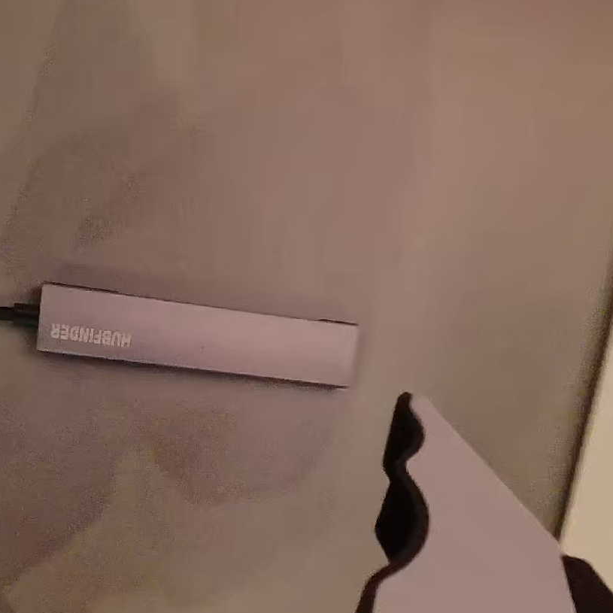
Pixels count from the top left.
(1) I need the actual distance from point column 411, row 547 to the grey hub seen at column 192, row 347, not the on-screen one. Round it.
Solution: Looks like 12 cm.
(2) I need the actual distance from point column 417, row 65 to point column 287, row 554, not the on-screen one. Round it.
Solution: Looks like 17 cm.
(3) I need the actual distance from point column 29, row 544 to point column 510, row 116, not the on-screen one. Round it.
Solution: Looks like 22 cm.
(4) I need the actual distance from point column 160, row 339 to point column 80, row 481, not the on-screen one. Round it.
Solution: Looks like 5 cm.
